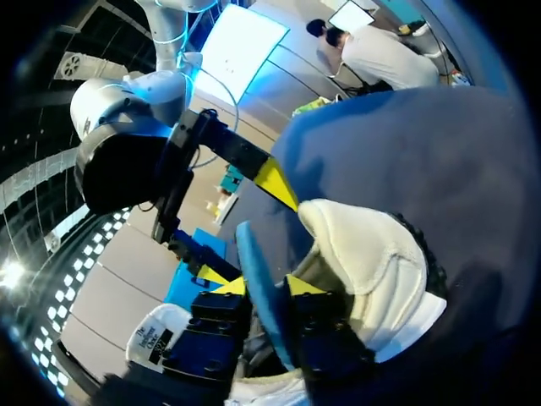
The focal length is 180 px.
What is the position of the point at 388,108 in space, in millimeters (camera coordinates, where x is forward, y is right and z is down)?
(223, 206, -170)

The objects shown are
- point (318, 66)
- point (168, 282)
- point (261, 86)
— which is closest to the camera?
point (318, 66)

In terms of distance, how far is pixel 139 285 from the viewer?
155.3 cm

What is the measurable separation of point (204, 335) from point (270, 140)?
2.222m

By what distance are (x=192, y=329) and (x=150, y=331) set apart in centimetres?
7.6

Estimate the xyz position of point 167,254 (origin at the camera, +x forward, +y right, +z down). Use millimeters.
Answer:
(2096, -1377, 640)

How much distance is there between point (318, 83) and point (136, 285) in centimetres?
305.3

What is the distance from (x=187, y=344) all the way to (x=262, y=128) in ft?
7.208

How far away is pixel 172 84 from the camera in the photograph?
0.682 ft

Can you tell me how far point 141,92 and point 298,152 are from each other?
438 millimetres

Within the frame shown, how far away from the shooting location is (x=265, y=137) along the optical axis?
6.788ft

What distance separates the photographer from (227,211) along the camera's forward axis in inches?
71.01

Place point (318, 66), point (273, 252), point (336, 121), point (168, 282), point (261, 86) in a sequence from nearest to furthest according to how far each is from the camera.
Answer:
point (273, 252) → point (336, 121) → point (318, 66) → point (261, 86) → point (168, 282)

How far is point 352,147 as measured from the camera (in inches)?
11.02

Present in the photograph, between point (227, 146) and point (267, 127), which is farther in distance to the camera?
point (267, 127)

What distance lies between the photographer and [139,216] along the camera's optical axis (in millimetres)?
2078

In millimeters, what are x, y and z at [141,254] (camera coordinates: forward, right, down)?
(1829, -1650, 609)

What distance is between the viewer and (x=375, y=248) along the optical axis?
6.8 cm

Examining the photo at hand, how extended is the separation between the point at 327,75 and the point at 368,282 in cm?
195.3

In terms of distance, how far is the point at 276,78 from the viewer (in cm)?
153.8

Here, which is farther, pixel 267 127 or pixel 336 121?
pixel 267 127

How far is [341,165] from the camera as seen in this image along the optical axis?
0.286m

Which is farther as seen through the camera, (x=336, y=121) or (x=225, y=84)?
(x=225, y=84)
